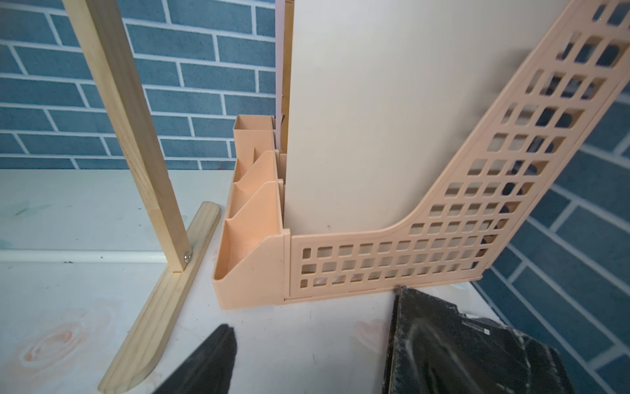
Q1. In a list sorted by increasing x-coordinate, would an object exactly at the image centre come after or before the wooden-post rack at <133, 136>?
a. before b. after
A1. b

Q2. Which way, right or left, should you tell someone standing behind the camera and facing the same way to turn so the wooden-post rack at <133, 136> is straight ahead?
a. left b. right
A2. a

